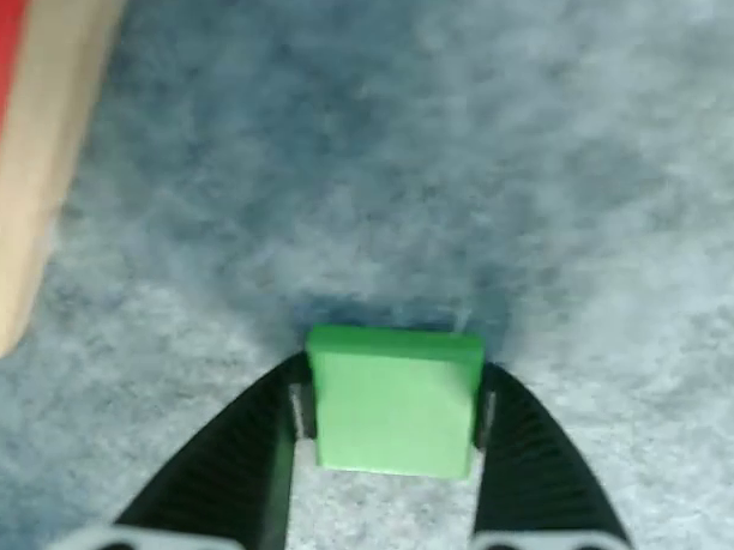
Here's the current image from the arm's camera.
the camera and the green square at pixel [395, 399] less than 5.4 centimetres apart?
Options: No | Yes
No
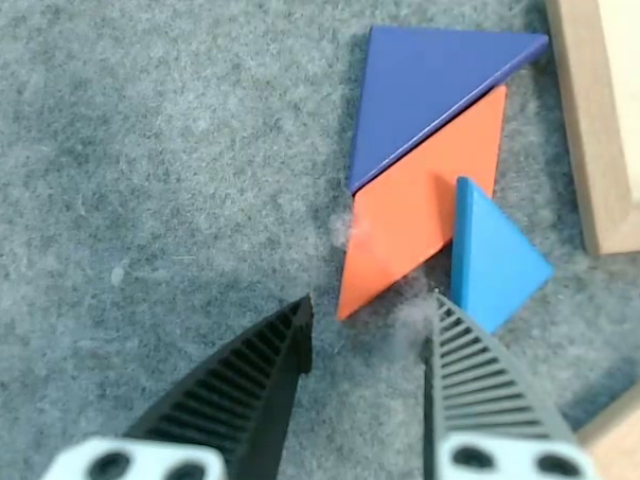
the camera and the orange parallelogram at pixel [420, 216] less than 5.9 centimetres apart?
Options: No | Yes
No
